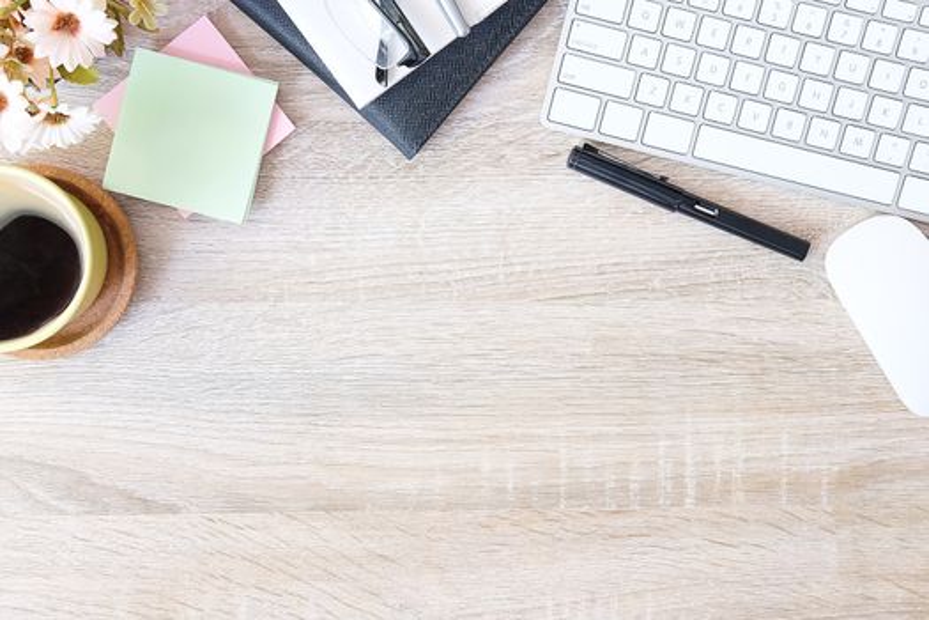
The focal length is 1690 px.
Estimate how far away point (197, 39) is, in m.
0.894
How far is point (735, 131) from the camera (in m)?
0.884
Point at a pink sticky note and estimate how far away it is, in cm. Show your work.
Pixel: (202, 54)
Opposite edges: (98, 100), (280, 107)
Size in the image = sqrt((280 - 98)^2 + (107 - 100)^2) = 182 px
Actual size: about 9.7 cm
Depth = focal length * actual size / size in the image = 1690 * 9.7 / 182 = 90.1 cm
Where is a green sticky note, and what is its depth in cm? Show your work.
Pixel: (190, 137)
Opposite edges: (126, 91), (255, 181)
Size in the image = sqrt((255 - 126)^2 + (181 - 91)^2) = 157 px
Actual size: about 8.3 cm
Depth = focal length * actual size / size in the image = 1690 * 8.3 / 157 = 89.3 cm
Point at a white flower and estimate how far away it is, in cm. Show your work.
Pixel: (61, 126)
Opposite edges: (29, 137), (98, 117)
Size in the image = sqrt((98 - 29)^2 + (137 - 117)^2) = 72 px
Actual size: about 3.6 cm
Depth = focal length * actual size / size in the image = 1690 * 3.6 / 72 = 84.5 cm
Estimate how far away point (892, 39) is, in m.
0.874
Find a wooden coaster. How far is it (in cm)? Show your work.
Pixel: (114, 270)
Opposite edges: (85, 349), (101, 188)
Size in the image = sqrt((101 - 85)^2 + (349 - 188)^2) = 162 px
Actual size: about 8.5 cm
Depth = focal length * actual size / size in the image = 1690 * 8.5 / 162 = 88.7 cm
